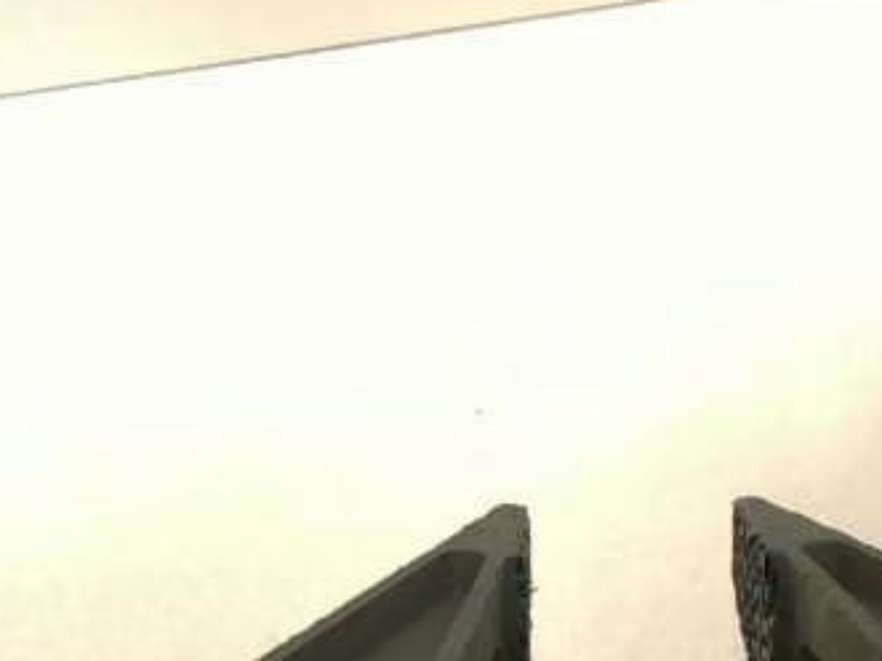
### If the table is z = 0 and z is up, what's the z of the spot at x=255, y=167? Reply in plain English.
It's 0.0 centimeters up.

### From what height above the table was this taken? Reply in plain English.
The camera is at 39.4 centimeters.

